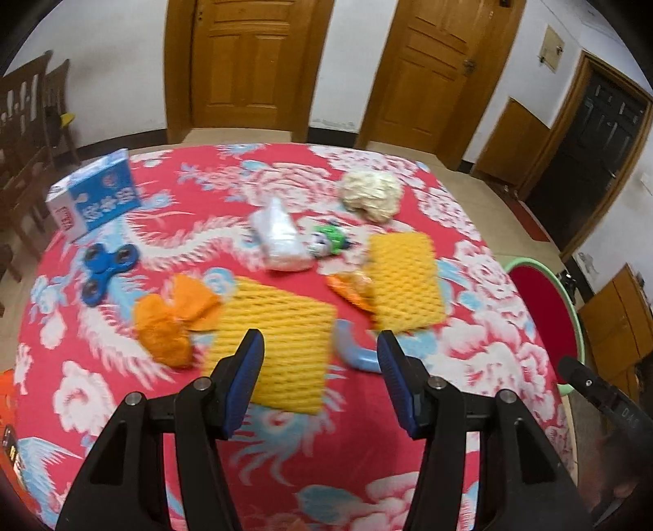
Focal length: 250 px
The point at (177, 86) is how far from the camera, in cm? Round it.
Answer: 111 centimeters.
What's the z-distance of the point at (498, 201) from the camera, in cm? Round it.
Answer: 175 centimeters.
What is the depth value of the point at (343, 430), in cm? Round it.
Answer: 14 centimeters.
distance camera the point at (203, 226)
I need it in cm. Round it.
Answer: 22 centimeters.
